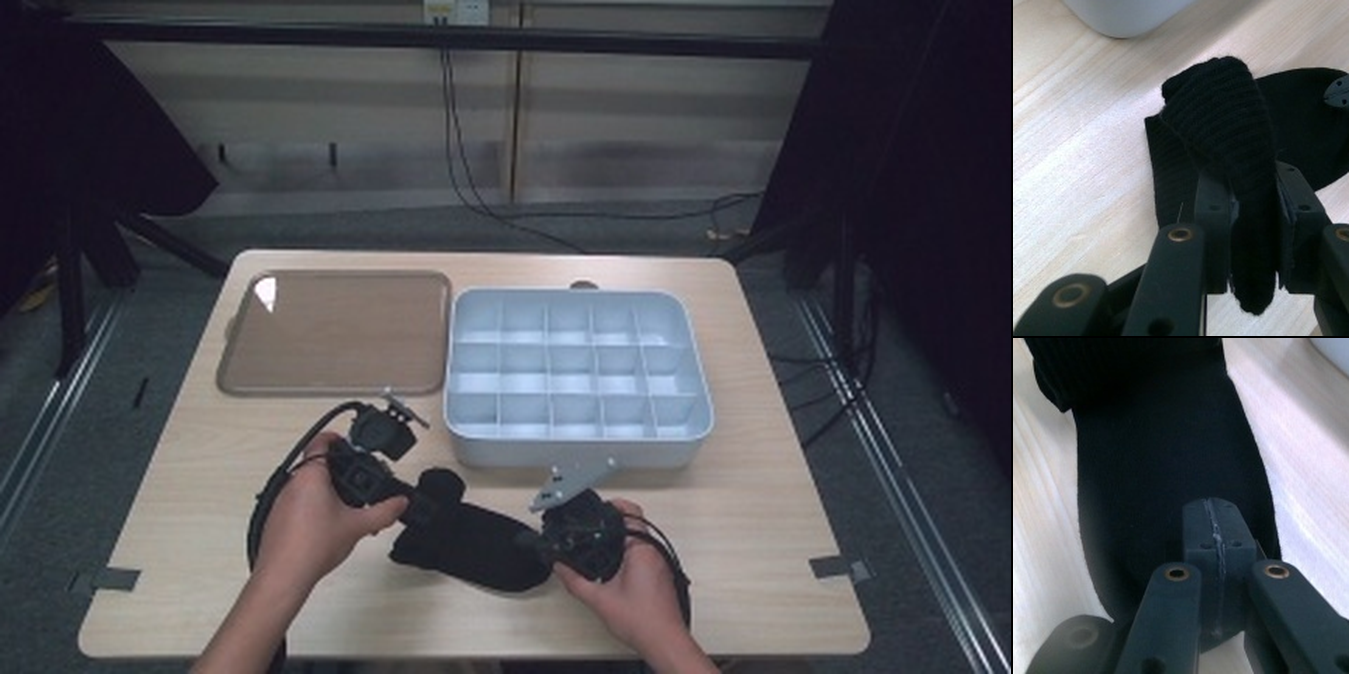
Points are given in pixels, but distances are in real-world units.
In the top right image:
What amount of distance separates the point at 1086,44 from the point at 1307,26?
0.152m

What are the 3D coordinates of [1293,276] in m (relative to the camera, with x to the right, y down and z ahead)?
(0.029, 0.028, 0.076)

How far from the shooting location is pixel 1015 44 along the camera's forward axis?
17.8 centimetres

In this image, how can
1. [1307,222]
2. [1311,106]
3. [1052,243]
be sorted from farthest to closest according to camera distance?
[1311,106]
[1052,243]
[1307,222]

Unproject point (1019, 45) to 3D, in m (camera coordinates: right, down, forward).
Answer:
(-0.088, -0.068, 0.178)

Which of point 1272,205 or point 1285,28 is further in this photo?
point 1285,28

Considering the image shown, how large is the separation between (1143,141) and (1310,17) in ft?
0.500

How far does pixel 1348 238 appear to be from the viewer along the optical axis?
0.066 metres

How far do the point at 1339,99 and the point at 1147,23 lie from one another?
0.408ft

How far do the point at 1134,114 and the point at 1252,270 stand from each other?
0.410 ft

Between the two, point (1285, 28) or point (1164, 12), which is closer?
point (1164, 12)

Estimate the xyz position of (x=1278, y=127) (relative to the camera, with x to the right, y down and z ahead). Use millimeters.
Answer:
(63, -27, 193)

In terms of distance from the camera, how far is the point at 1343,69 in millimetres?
213

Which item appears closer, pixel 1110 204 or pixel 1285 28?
pixel 1110 204

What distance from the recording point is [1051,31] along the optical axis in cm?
18.2

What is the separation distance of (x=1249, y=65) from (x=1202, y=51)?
0.034 m

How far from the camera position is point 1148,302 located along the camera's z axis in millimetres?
53

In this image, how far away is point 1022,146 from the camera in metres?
0.174

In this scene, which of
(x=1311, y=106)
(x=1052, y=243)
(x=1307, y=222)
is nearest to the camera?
(x=1307, y=222)

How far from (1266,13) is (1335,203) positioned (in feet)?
0.466

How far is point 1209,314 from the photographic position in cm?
18.2

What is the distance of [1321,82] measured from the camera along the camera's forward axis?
0.197 meters

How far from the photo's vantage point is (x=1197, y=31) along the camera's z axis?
0.646 feet
